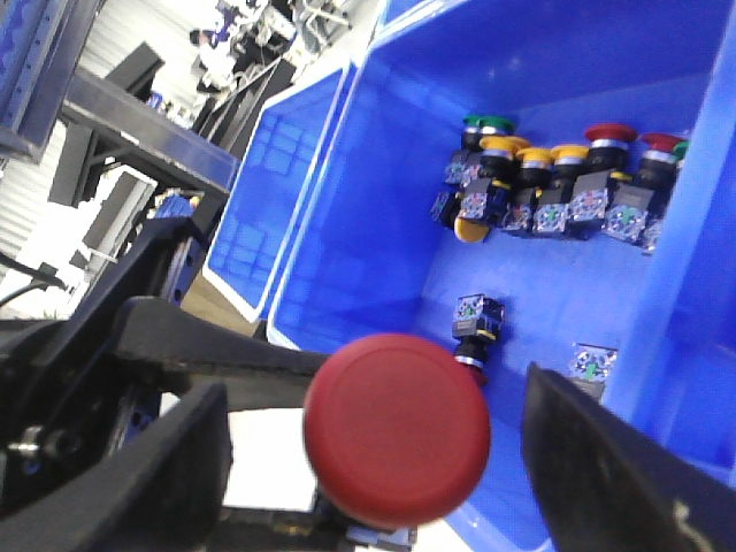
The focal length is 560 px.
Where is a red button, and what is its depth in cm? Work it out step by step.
Location: (397, 424)
Opposite edges: (366, 338), (427, 521)
Size in the image = sqrt((427 - 366)^2 + (521 - 338)^2) = 193 px
Actual size: about 3.7 cm
Distance from the camera = focal length * actual size / size in the image = 560 * 3.7 / 193 = 10.7 cm
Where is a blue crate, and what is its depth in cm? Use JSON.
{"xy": [261, 219], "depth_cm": 99.4}
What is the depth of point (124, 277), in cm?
18.9
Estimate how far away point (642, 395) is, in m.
0.201
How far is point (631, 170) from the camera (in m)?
0.431
